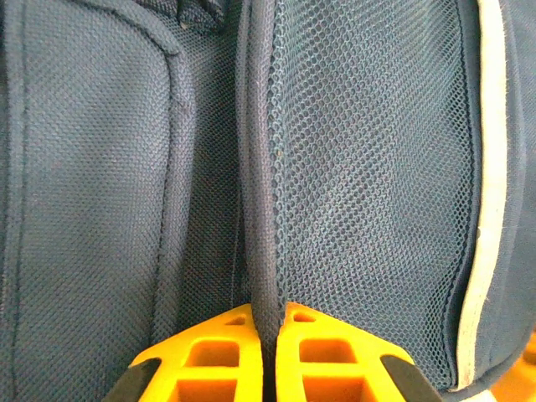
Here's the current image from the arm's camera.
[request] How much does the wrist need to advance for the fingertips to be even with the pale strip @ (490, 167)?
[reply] 4.9 cm
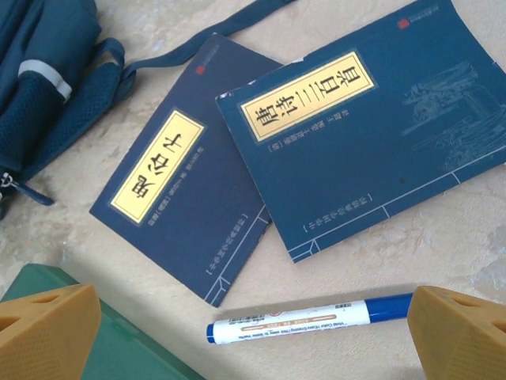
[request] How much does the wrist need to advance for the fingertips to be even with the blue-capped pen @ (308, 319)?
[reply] 6.5 cm
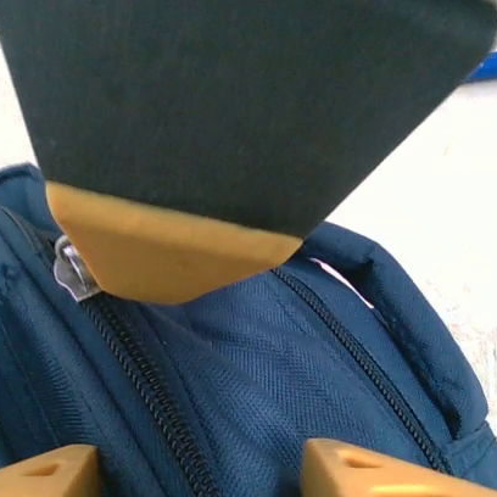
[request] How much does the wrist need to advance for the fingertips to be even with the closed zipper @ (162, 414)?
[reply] 0.9 cm
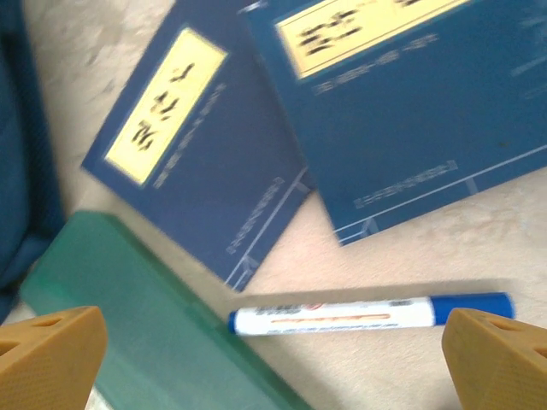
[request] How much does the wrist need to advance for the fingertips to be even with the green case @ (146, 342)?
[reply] 5.7 cm
